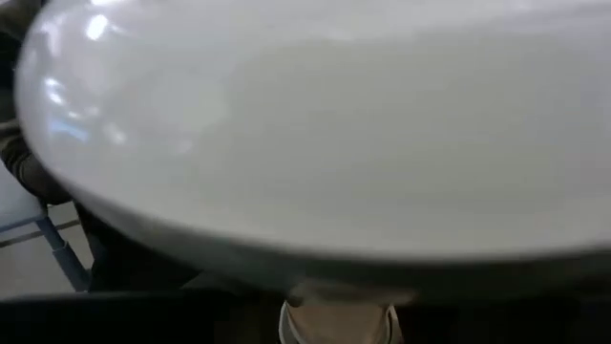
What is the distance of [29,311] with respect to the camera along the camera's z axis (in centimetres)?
3.4

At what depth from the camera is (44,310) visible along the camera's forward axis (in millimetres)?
34
